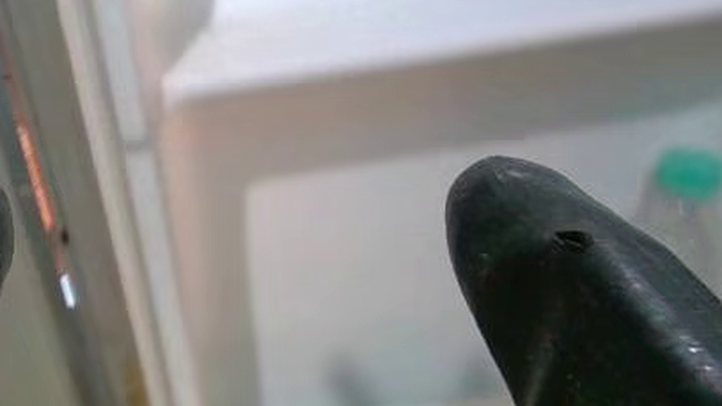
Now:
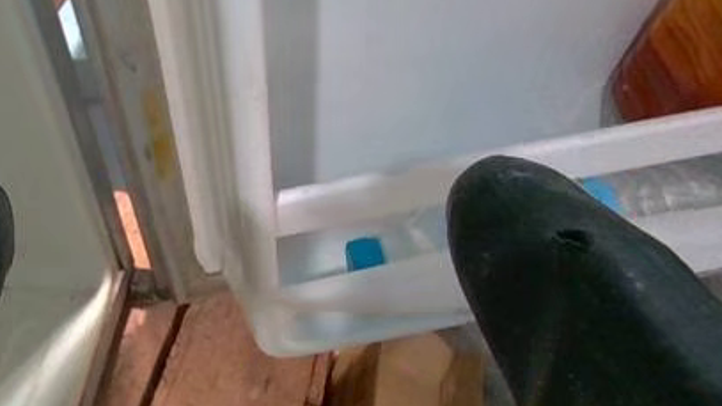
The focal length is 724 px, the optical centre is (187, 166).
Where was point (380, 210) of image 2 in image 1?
out of view
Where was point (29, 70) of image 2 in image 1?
[42, 336]
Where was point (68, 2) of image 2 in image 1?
[74, 289]
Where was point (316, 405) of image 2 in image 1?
out of view
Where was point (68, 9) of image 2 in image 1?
[74, 294]
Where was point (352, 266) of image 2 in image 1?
out of view
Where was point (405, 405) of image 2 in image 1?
out of view
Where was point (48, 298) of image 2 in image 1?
out of view
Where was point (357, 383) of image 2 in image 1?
out of view
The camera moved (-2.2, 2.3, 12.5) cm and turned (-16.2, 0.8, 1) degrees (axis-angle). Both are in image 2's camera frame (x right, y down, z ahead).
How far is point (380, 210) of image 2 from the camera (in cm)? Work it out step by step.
In image 1: out of view, so can't triangulate
Depth ~ 30.0 cm
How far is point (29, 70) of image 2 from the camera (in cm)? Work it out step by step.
In image 1: (42, 336)
Lens distortion: small
With the camera's turn undone = (42, 336) rotated by (16.2, -0.8, -1) degrees = (36, 131)
Parallax in y = 131 - 70 = 61 px
Pixels from centre = 131 - 166 = -35 px
Depth = (focal length * move down - pixels from centre * move ahead) / parallax = (724 * 2.3 - (-35) * 12.5) / 61 = (1665.2 - (-437.5)) / 61 = 2102.7 / 61 = 34.5 cm
